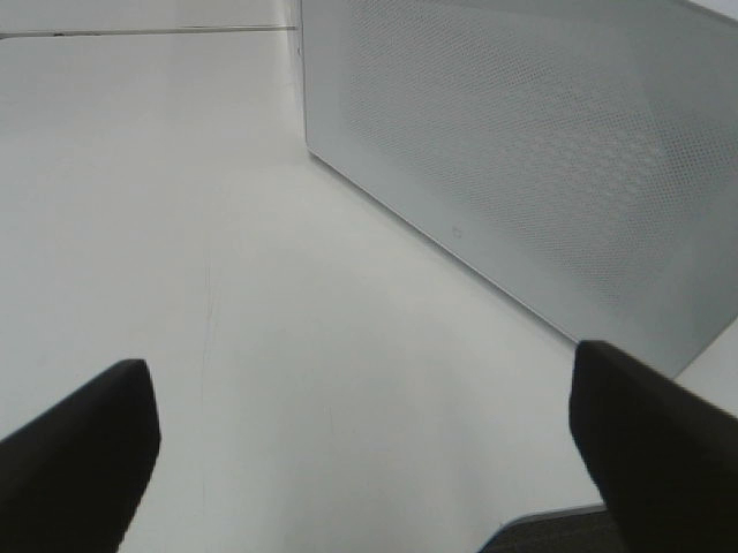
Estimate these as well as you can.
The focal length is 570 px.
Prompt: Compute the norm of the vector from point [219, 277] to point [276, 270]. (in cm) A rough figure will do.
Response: About 4 centimeters, straight-line.

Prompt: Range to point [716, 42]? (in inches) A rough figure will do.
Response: The camera is 9 inches from point [716, 42].

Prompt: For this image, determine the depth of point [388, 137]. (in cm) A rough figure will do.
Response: It's about 44 centimeters away.

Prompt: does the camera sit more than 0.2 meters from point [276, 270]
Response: Yes.

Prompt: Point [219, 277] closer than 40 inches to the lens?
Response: Yes.

